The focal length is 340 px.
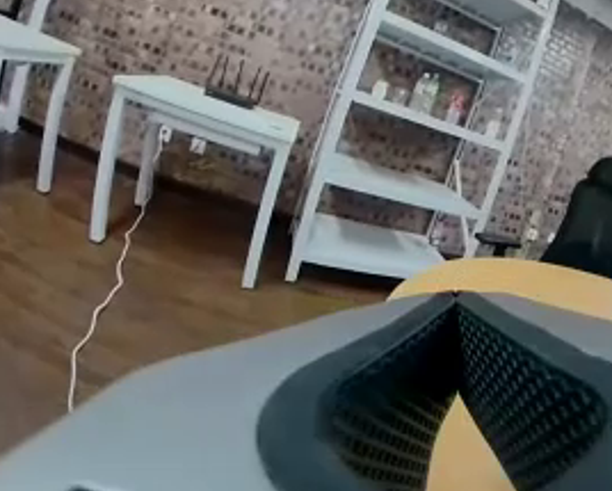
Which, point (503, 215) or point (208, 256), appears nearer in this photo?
point (208, 256)

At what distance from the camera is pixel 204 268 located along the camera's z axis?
1791 mm

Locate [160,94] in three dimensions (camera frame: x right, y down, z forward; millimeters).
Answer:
(-621, -552, 1397)

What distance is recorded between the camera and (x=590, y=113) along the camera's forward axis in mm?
1990

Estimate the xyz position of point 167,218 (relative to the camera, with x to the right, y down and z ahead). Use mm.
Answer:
(-772, -121, 2098)

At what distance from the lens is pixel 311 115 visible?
2.134m

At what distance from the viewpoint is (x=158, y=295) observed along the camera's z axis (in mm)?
1529

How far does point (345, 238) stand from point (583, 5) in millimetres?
2519

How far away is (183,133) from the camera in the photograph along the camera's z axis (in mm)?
2224

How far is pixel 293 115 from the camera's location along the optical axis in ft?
7.025

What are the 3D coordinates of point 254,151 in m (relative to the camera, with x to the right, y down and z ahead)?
(-0.228, -0.380, 1.521)

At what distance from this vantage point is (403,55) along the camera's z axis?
1924mm

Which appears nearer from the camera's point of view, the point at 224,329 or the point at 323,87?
the point at 224,329

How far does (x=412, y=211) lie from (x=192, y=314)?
151.3 centimetres

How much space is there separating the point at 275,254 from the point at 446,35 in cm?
172.5

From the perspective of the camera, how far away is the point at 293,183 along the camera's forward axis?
231.5cm

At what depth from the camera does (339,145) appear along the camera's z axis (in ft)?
7.176

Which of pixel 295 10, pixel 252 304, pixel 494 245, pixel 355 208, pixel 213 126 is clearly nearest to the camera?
pixel 494 245

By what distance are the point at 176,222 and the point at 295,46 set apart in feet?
4.007

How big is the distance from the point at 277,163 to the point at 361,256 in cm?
70.0

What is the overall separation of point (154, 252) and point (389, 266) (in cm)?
113.4

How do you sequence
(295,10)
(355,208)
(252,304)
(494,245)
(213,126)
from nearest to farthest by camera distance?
(494,245)
(213,126)
(252,304)
(295,10)
(355,208)

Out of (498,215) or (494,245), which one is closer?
(494,245)
